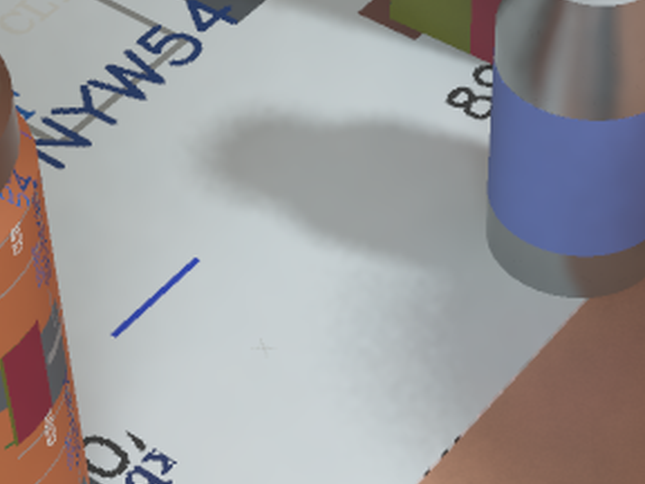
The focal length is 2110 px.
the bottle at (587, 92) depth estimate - 473 mm.
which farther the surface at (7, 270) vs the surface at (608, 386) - The surface at (608, 386).
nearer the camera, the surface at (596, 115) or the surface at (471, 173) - The surface at (596, 115).
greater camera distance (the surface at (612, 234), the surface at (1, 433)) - The surface at (612, 234).
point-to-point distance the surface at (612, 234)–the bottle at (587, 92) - 47 mm.
